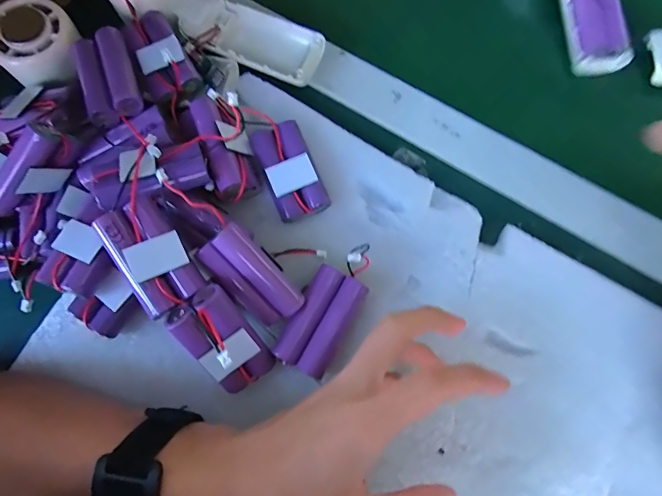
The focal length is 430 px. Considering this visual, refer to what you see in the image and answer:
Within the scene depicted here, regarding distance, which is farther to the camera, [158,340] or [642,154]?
[642,154]

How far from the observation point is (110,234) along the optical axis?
237mm

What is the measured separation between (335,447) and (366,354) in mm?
47

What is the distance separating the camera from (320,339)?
0.875ft

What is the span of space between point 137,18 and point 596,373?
391mm

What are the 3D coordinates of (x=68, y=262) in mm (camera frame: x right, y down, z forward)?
(-158, 9, 255)

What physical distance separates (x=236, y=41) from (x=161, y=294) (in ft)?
0.679

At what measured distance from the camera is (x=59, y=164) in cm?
26.4

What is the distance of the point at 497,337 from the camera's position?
0.906 feet

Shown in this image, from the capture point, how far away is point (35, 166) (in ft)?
0.835

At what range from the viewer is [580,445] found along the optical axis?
0.257m

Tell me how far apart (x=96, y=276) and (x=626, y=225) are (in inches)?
14.10

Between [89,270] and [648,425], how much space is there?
347 millimetres

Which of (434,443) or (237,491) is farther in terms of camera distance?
(434,443)

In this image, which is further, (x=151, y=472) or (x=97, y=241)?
(x=97, y=241)

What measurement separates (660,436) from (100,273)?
0.351 m

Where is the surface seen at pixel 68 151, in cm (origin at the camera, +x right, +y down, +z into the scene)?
(-16.3, -6.0, 26.3)

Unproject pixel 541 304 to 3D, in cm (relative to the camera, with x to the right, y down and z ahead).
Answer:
(13.8, 3.7, 27.9)

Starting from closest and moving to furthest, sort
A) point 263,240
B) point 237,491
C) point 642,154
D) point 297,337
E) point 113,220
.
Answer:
1. point 237,491
2. point 113,220
3. point 297,337
4. point 263,240
5. point 642,154

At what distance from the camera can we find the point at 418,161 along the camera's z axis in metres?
0.319

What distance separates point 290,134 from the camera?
292 millimetres

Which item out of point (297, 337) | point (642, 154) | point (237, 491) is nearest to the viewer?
point (237, 491)

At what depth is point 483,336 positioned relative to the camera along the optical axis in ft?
0.907
